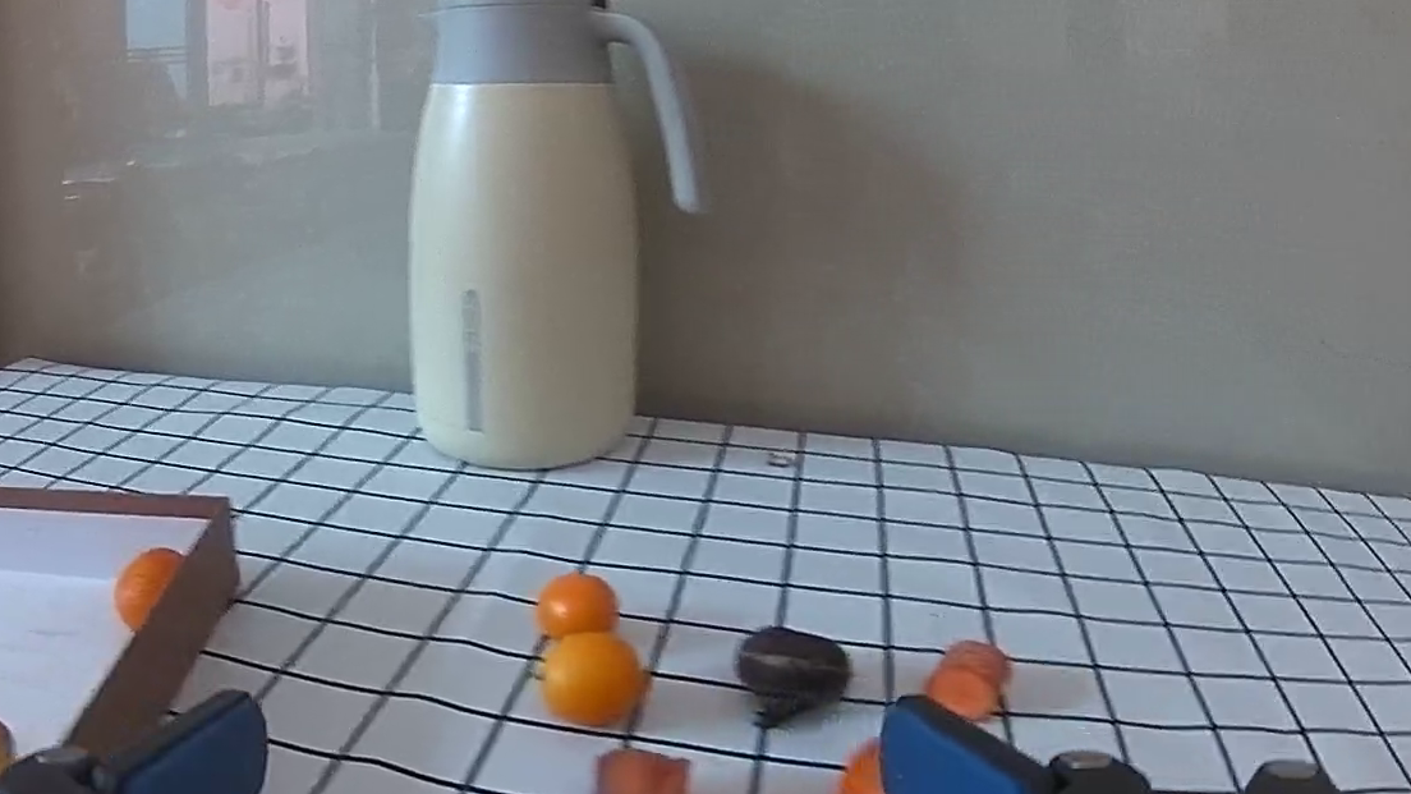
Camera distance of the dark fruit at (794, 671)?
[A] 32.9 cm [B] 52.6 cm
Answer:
A
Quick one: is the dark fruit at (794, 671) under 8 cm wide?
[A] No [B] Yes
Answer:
B
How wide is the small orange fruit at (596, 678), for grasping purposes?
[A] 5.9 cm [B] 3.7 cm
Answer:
B
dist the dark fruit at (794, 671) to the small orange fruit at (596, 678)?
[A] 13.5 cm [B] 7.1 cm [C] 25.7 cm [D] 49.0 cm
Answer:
B
